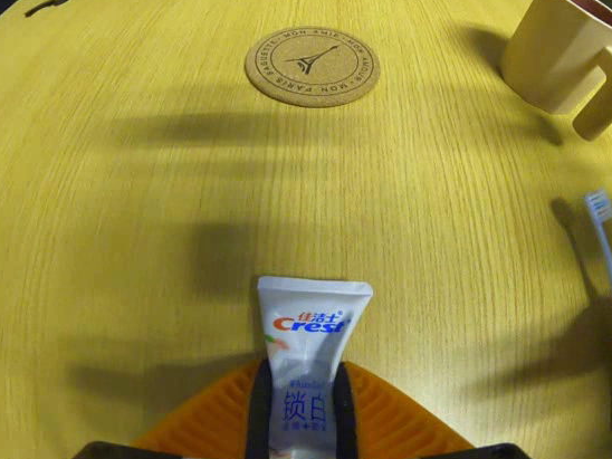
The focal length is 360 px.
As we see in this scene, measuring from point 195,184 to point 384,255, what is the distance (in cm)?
10.3

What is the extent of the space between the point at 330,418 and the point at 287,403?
0.69 inches

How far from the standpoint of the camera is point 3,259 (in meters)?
0.152

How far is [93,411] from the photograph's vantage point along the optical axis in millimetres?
128

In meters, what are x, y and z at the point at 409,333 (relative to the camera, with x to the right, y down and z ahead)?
(0.048, 0.055, 0.154)

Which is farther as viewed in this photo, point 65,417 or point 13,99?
point 13,99

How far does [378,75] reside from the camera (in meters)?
0.218

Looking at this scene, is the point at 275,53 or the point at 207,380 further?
the point at 275,53

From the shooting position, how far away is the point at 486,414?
13.9 centimetres

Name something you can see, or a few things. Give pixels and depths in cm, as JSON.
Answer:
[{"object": "toothpaste", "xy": [302, 385], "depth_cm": 12.9}, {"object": "coaster", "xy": [312, 65], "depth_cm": 21.7}, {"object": "desk", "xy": [61, 254], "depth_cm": 15.7}]

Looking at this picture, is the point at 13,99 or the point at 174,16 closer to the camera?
the point at 13,99

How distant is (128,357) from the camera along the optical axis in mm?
141

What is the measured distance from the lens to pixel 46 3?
26.1 centimetres

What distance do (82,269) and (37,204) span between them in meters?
0.060

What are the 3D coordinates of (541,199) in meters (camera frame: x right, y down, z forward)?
(0.147, -0.020, 0.189)

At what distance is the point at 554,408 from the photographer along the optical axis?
0.138m

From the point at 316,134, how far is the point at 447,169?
7.8 centimetres

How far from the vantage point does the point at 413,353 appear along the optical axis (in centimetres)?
15.1
